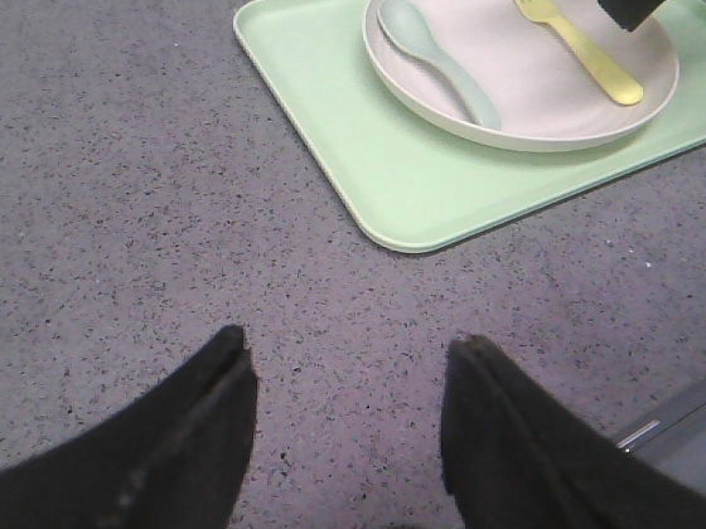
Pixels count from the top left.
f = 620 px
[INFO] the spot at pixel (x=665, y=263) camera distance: 357 mm
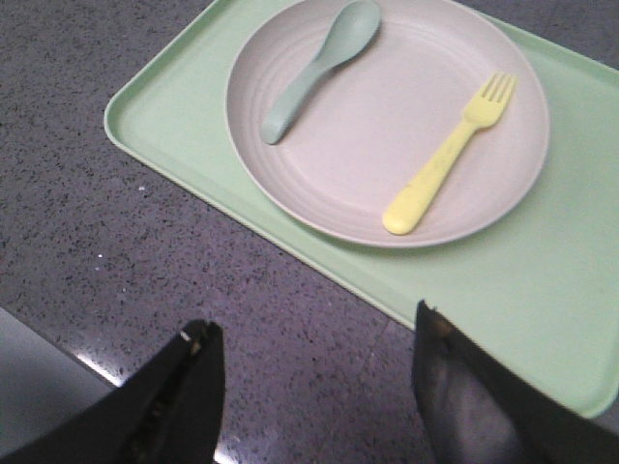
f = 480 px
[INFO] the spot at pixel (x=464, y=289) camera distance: 302 mm
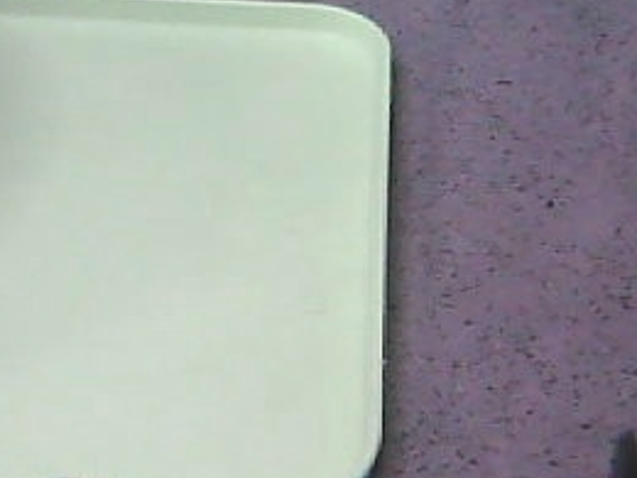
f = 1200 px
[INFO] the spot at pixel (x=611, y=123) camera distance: 462 mm
